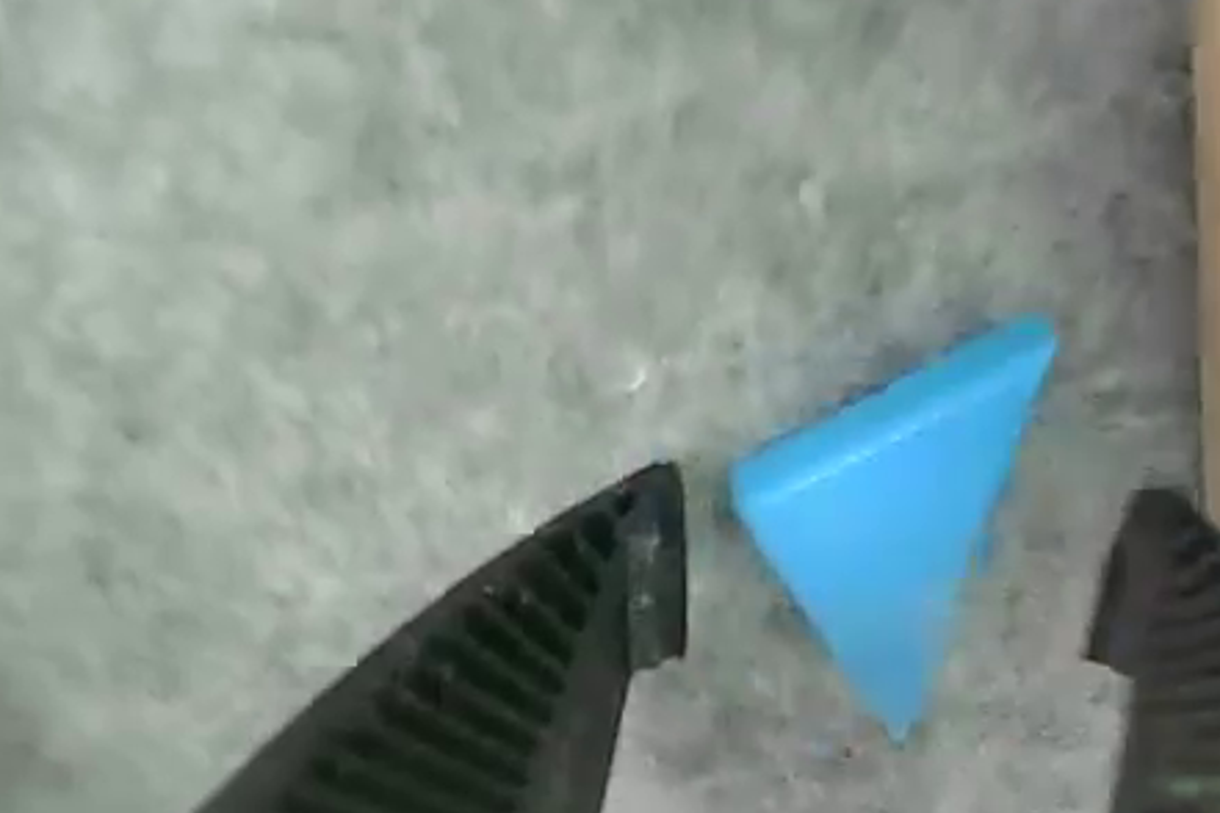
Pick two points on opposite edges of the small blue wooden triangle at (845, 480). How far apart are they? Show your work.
Actual span ~ 2.4 cm
Endpoints: (759, 448), (985, 532)
Span in the image = sqrt((985 - 759)**2 + (532 - 448)**2) = 241 px
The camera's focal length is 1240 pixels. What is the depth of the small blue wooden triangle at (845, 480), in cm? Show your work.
Distance from the camera = focal length * actual span / span in the image = 1240 * 2.4 / 241 = 12.3 cm
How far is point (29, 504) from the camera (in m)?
0.124
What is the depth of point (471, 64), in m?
0.108
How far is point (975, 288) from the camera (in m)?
0.119
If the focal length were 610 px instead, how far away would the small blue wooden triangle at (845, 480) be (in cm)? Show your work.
Distance from the camera = focal length * actual span / span in the image = 610 * 2.4 / 241 = 6.1 cm
